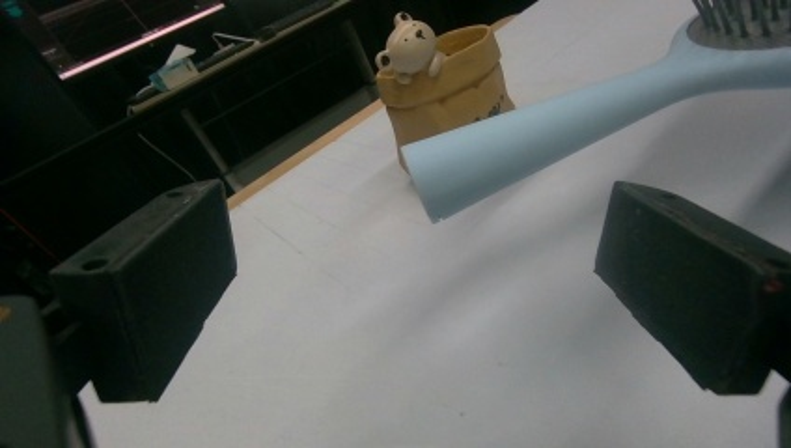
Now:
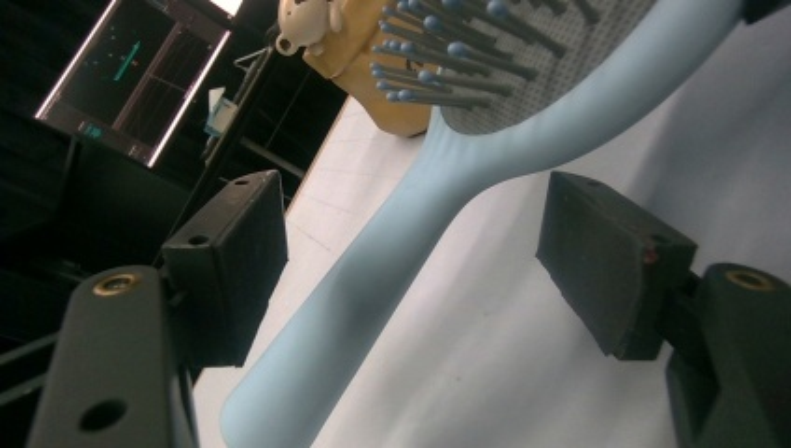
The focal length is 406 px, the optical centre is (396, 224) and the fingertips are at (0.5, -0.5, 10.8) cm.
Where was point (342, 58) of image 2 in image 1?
[418, 98]
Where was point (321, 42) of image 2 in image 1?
[412, 75]
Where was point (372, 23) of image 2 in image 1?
[461, 85]
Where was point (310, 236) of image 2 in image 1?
[274, 231]
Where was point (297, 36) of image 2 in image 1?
[397, 60]
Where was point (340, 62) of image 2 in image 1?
[414, 99]
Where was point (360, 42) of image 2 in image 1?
[442, 94]
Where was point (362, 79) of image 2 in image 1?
[423, 122]
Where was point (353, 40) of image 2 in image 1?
[438, 89]
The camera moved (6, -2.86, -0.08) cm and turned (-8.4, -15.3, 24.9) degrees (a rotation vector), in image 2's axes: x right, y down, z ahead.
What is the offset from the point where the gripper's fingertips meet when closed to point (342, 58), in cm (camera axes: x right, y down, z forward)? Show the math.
In image 1: (418, 98)
Lens distortion: small
Without the rotation = (418, 98) rotated by (8.4, 15.3, -24.9) degrees = (457, 3)
Disparity in x = 457 − 342 = 115 px
Pixels from centre = 457 − 396 = 61 px
Depth = (focal length × move right − pixels from centre × move ahead) / disparity = (406 × 6 − 61 × (-0.08)) / 115 = (2436 − (-4.88)) / 115 = 2440.88 / 115 = 21.2 cm
Right of the camera = (x − centre x) × depth / focal length = (342 − 396) × 21.2 / 406 = -2.8 cm
Down from the camera = (y − centre y) × depth / focal length = (58 − 224) × 21.2 / 406 = -8.7 cm
From the fingertips = (right, down, depth) − fingertips = (-2.8, -8.7, 21.2) − (0.5, -0.5, 10.8) = (-3.3, -8.2, 10.4) cm
Would the fingertips close on that exact spot? no
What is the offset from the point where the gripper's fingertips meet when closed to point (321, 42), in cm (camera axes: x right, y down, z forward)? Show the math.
In image 1: (412, 75)
Lens distortion: small
Without the rotation = (412, 75) rotated by (8.4, 15.3, -24.9) degrees = (440, -17)
Disparity in x = 440 − 321 = 119 px
Pixels from centre = 440 − 396 = 44 px
Depth = (focal length × move right − pixels from centre × move ahead) / disparity = (406 × 6 − 44 × (-0.08)) / 119 = (2436 − (-3.52)) / 119 = 2439.52 / 119 = 20.5 cm
Right of the camera = (x − centre x) × depth / focal length = (321 − 396) × 20.5 / 406 = -3.8 cm
Down from the camera = (y − centre y) × depth / focal length = (42 − 224) × 20.5 / 406 = -9.2 cm
From the fingertips = (right, down, depth) − fingertips = (-3.8, -9.2, 20.5) − (0.5, -0.5, 10.8) = (-4.3, -8.7, 9.7) cm
Would the fingertips close on that exact spot? no
